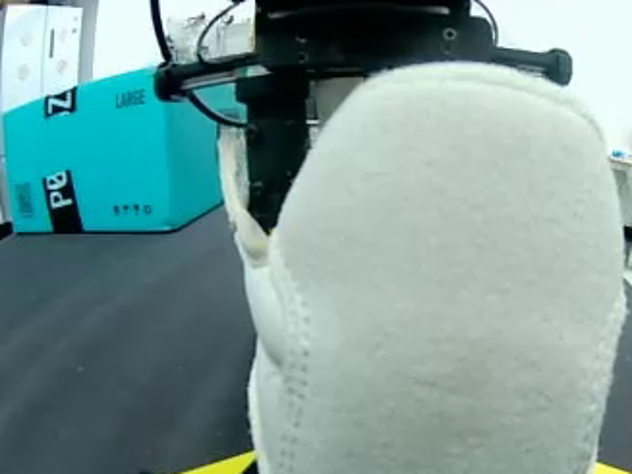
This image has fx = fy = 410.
1. From this vantage point, how far off is the spot at pixel <629, 391>? Give it in mm.
142
2. What's the camera's distance to the spot at pixel <111, 275>? Give it in mm.
290
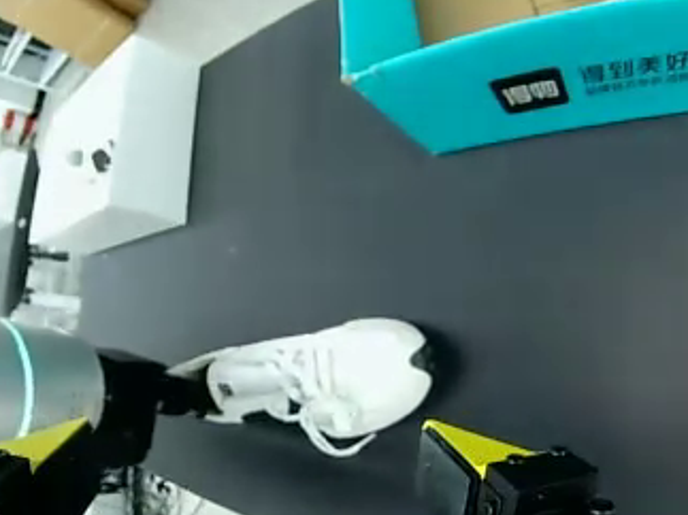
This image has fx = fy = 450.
3. From this vantage point, how far off is the spot at pixel <612, 379>? Give it in mm.
311
4. What's the camera's distance to the spot at pixel <591, 454>? Give it in mm.
307
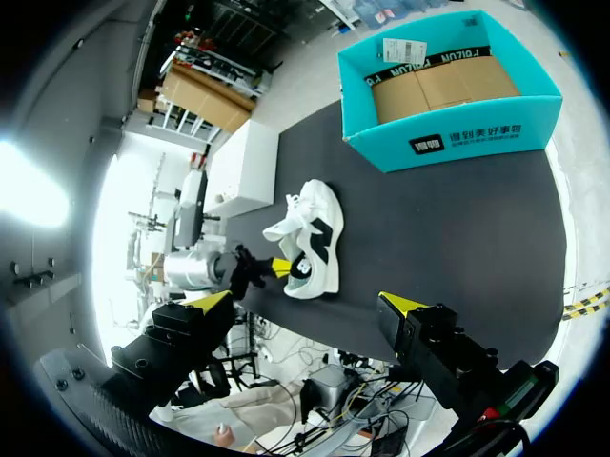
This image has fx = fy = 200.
5. From this vantage point, how far off is the spot at pixel <264, 128>? Give it in mm.
695
6. What's the camera's distance to the spot at pixel <165, 324>? Give it in mm.
66
